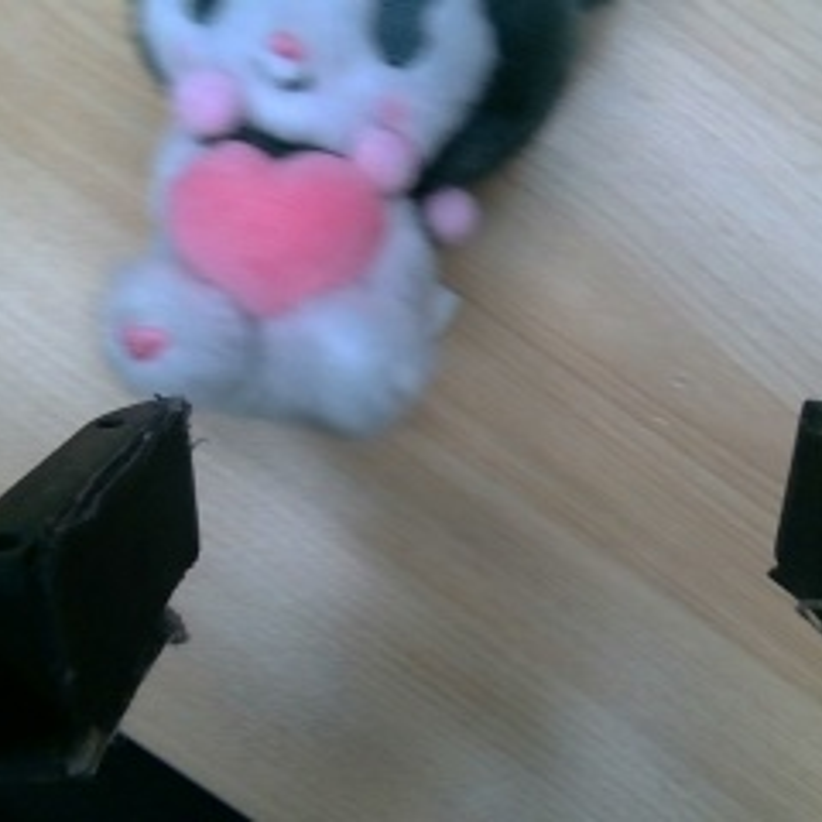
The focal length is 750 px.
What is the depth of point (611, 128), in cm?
15.2
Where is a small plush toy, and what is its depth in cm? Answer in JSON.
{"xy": [357, 104], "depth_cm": 11.0}
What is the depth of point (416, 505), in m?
0.159
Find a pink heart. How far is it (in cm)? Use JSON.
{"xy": [275, 220], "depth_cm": 10.8}
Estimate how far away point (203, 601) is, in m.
0.162
